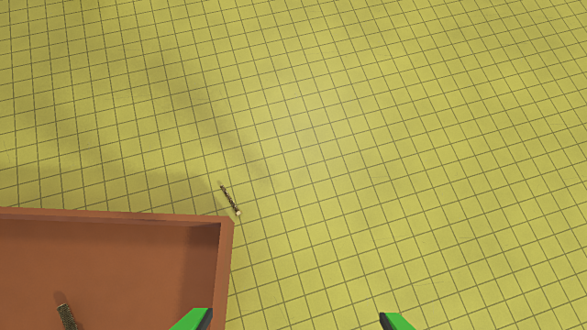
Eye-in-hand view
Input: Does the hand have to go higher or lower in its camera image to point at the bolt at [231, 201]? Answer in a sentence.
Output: In the wrist camera image, pointing straight at the bolt at [231, 201] requires the gripper to move up.
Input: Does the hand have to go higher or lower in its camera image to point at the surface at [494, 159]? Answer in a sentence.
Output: In the wrist camera image, pointing straight at the surface at [494, 159] requires the gripper to move up.
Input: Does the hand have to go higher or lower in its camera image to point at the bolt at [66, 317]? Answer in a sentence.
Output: In the wrist camera image, pointing straight at the bolt at [66, 317] requires the gripper to move down.
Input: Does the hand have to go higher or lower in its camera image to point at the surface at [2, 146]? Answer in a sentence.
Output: In the wrist camera image, pointing straight at the surface at [2, 146] requires the gripper to move up.
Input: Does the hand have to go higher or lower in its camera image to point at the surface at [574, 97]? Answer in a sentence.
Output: In the wrist camera image, pointing straight at the surface at [574, 97] requires the gripper to move up.
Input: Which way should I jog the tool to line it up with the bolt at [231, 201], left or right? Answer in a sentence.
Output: The bolt at [231, 201] is positioned to the gripper's left.
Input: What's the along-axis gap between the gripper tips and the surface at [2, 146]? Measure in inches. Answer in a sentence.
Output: The gripper's remaining advance to be level with the surface at [2, 146] is 3.4 in.
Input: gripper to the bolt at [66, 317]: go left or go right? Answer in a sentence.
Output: Relative to my fingers, the bolt at [66, 317] is on my left.
